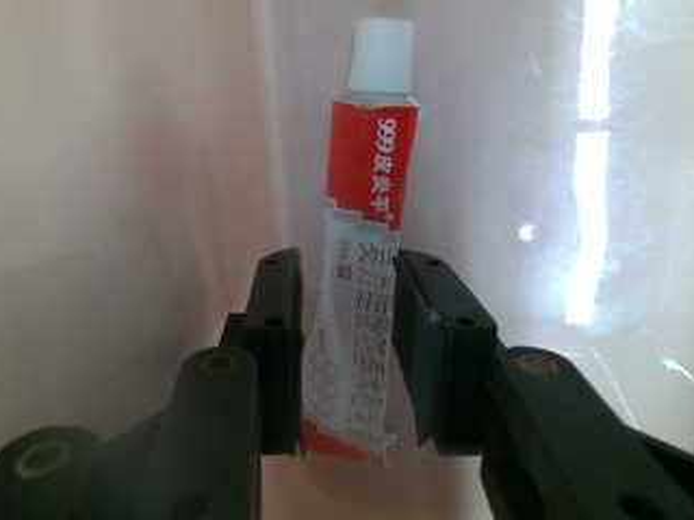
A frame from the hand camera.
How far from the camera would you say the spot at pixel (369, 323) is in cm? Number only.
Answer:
11.2
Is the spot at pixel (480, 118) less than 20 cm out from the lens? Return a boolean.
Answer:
True
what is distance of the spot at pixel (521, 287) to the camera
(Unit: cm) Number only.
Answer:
13.6
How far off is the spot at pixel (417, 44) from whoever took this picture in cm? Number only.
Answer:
11.5
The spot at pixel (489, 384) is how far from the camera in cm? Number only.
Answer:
7.7
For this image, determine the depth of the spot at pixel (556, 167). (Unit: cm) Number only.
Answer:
12.5
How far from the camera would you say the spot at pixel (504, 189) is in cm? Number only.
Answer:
13.0
